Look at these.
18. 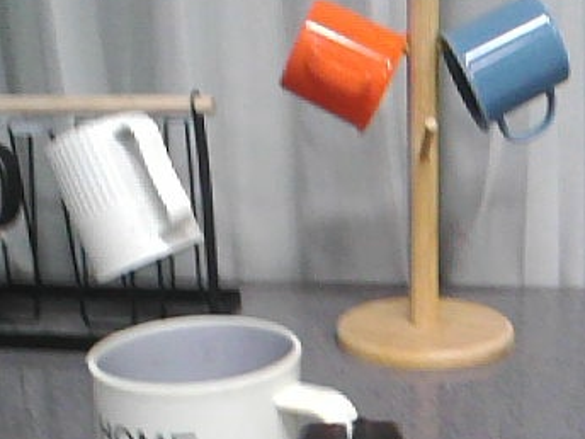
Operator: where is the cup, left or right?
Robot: left
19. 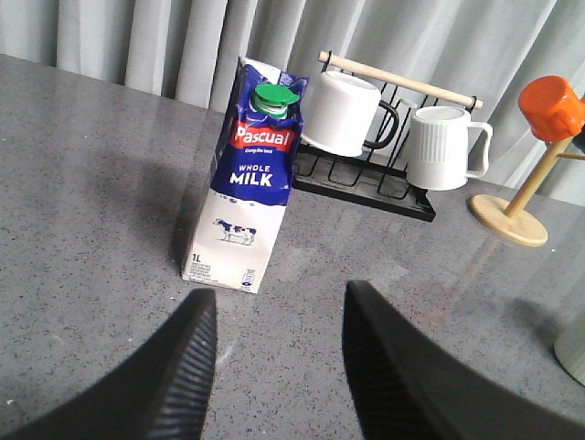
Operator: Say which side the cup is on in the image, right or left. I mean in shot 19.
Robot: right
